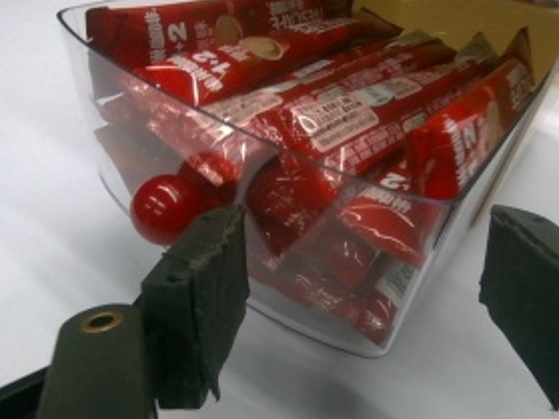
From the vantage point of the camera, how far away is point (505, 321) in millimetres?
85

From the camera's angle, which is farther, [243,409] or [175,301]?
[243,409]

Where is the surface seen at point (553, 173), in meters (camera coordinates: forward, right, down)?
(0.231, 0.156, -0.020)

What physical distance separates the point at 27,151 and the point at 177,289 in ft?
0.593

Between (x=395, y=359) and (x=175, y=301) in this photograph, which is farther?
(x=395, y=359)

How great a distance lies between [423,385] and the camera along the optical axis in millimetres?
139

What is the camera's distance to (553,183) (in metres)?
0.224

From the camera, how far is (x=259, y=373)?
0.140 metres

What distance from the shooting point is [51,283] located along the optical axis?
0.162m

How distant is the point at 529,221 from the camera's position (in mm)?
84

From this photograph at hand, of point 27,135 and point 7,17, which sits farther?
point 7,17

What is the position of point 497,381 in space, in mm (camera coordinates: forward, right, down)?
(141, 74, 59)

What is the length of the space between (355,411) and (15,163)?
7.08 inches

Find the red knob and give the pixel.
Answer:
(163, 205)

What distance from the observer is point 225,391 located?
13.6 centimetres

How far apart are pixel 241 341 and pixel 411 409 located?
2.32 inches

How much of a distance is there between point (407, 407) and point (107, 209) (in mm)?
139

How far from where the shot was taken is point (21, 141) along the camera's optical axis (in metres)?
0.219
